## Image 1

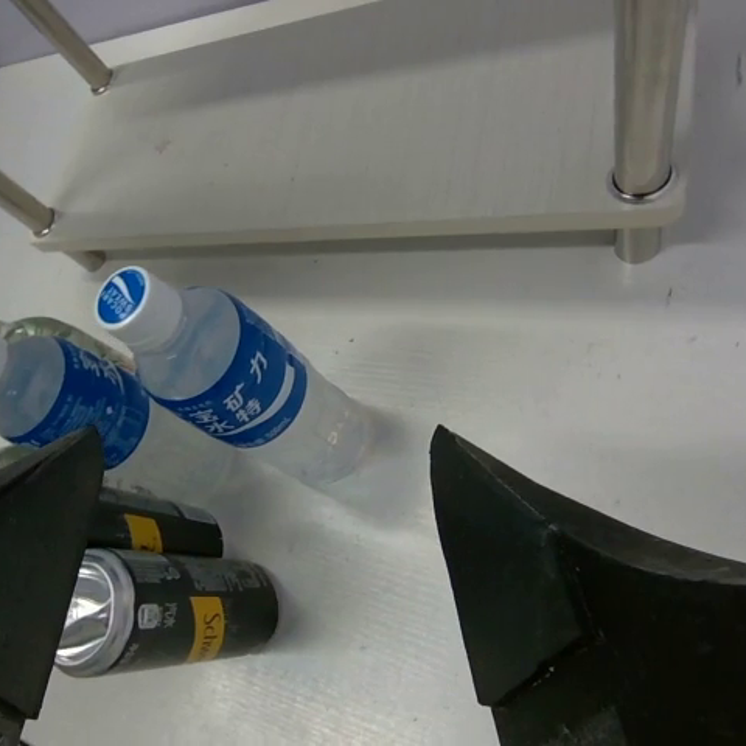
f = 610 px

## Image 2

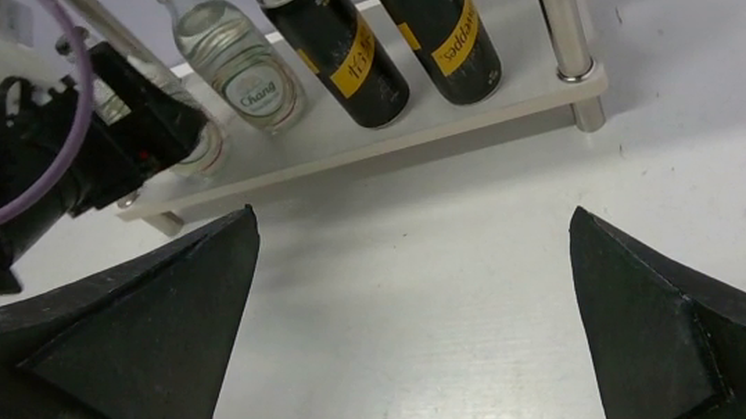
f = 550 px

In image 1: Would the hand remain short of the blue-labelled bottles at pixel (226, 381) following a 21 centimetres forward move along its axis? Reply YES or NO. NO
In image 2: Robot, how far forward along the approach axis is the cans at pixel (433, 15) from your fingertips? 22.6 centimetres ahead.
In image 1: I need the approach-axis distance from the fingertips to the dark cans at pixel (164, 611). Estimated 1.3 centimetres.
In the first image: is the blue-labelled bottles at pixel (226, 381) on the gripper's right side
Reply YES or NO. NO
